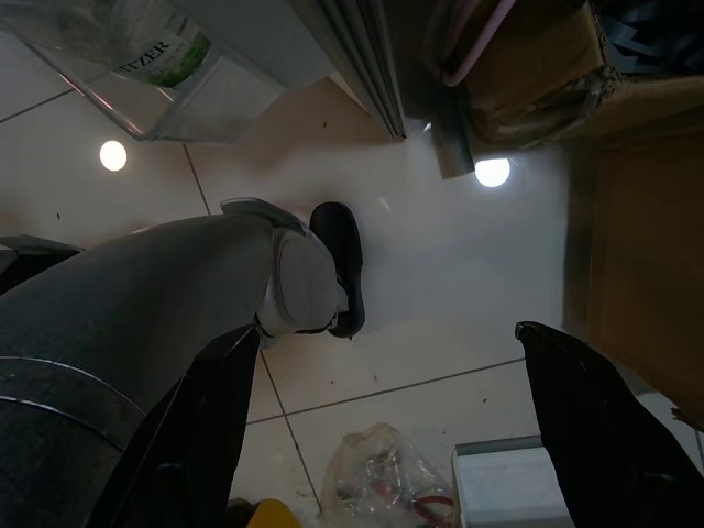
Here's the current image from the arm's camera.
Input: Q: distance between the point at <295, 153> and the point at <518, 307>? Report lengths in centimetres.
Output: 37.3 cm
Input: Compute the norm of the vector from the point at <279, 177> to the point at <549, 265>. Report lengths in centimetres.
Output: 38.7 cm
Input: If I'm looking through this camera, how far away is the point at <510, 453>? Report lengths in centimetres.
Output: 63.4 cm
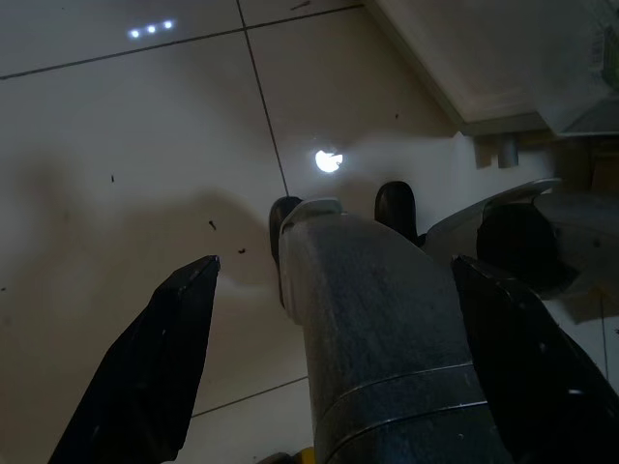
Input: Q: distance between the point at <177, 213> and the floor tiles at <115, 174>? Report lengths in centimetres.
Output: 9.8 cm
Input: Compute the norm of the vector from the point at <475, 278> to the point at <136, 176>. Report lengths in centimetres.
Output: 54.6 cm
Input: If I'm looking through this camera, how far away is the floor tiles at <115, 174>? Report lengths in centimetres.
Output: 54.6 cm
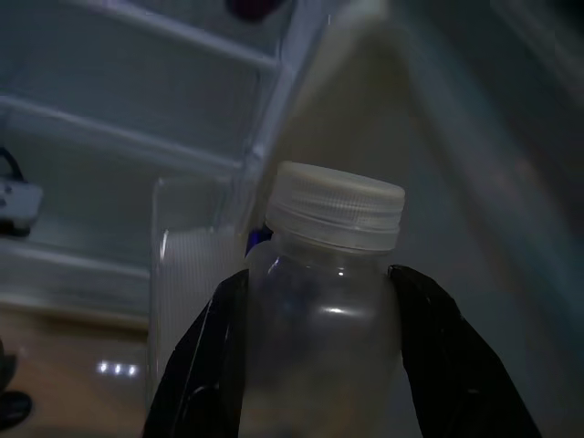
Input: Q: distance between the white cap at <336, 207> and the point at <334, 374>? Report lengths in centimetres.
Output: 4.5 cm
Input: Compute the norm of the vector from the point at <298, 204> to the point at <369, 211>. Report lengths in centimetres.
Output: 1.7 cm
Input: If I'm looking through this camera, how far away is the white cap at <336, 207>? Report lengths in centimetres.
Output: 8.8 cm
